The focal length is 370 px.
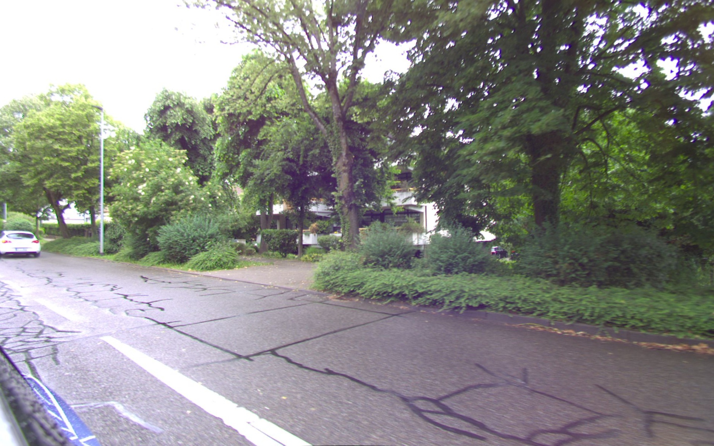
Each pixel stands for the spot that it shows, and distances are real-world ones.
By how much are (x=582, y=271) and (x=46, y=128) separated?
2810cm

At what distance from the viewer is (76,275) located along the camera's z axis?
12.8 m

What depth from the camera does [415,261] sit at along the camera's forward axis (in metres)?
9.38

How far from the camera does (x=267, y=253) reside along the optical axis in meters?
21.8

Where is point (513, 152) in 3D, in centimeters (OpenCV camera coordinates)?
(276, -115, 634)

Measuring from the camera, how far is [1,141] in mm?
26325

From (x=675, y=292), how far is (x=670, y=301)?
1.08 m

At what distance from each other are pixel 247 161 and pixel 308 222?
4556 mm

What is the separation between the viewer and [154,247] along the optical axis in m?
17.7

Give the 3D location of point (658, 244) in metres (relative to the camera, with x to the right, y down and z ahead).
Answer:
(5.57, 0.40, 6.72)

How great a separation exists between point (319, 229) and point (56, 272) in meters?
20.3

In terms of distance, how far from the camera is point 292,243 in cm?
1950

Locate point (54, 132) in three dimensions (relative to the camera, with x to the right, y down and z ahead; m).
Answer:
(-18.00, -5.25, 22.46)

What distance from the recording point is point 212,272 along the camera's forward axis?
14.0 m

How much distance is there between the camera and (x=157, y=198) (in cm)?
1661

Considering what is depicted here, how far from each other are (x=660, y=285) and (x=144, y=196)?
17.2m

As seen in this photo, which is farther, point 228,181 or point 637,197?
point 228,181

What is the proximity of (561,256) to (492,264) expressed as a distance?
5.45 feet

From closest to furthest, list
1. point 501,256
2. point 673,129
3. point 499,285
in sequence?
point 499,285
point 501,256
point 673,129

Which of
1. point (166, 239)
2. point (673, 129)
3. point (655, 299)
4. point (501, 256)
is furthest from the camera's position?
point (166, 239)

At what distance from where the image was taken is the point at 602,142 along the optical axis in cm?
1616

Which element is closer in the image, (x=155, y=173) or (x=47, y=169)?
(x=155, y=173)

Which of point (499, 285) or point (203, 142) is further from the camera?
point (203, 142)
